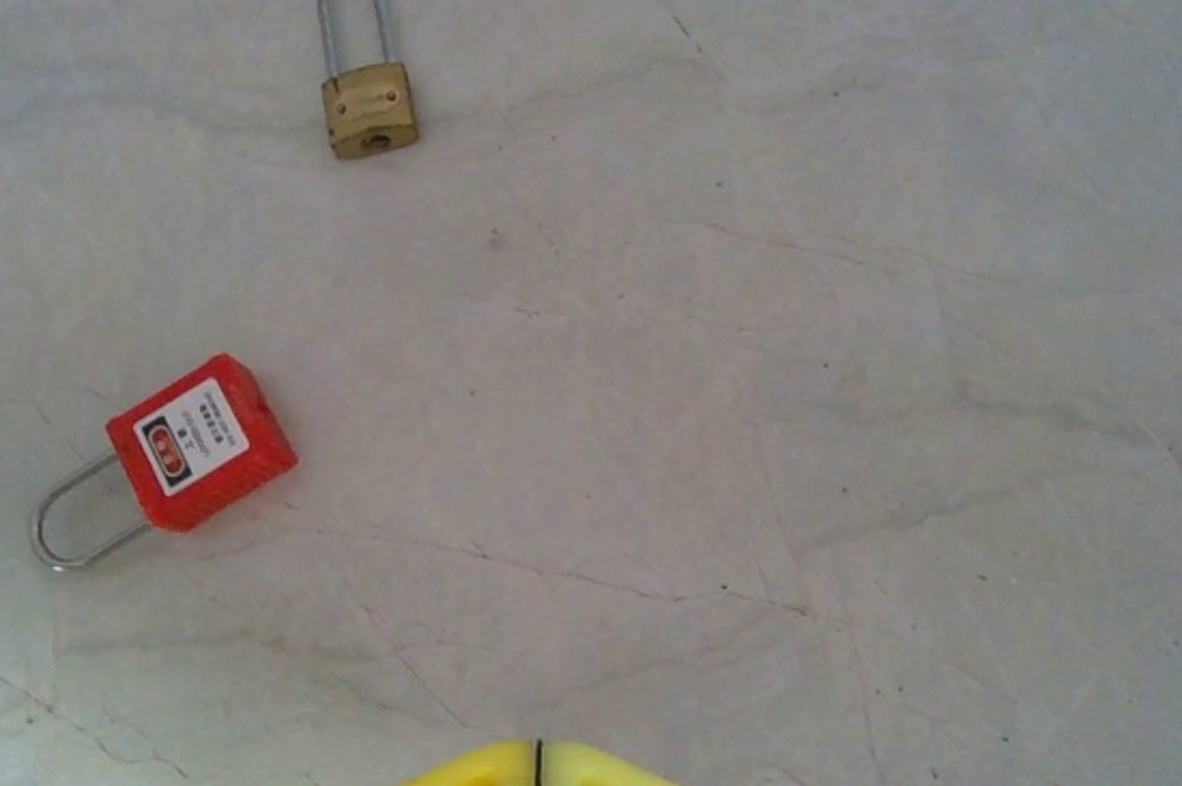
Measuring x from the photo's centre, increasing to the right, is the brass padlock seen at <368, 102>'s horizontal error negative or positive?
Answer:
negative
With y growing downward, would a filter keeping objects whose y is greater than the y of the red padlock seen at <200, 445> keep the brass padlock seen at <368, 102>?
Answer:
no
